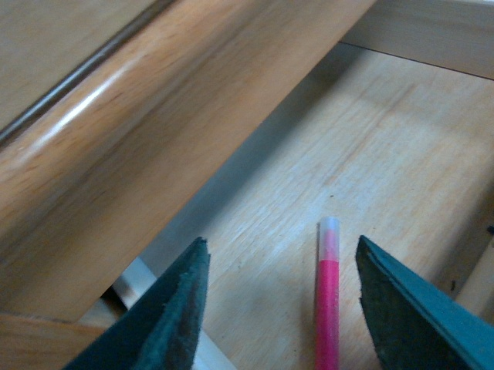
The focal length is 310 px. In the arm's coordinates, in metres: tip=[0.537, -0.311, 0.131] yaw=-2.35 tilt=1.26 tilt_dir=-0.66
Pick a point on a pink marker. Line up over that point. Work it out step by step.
Pink marker: pixel (328, 309)
Where the gripper would land: (333, 356)
Offset right in the picture ≈ 0.003 m
Offset up in the picture ≈ 0.031 m
Picture right, in the arm's axes = (cos(yaw), sin(yaw)) = (cos(-2.35), sin(-2.35)) = (-0.703, -0.711)
Picture up, in the arm's axes = (-sin(yaw), cos(yaw)) = (0.711, -0.703)
Move = offset right × picture right + offset up × picture up = 0.003 × (-0.703, -0.711) + 0.031 × (0.711, -0.703) = (0.020, -0.024) m
Goal = tip + move = (0.537, -0.311) + (0.020, -0.024) = (0.557, -0.335) m
Length of the move = √(0.020² + (-0.024)²) = 0.031 m
Lined up to begin with (within 0.02 m)? 0.031 ≥ 0.02, so no
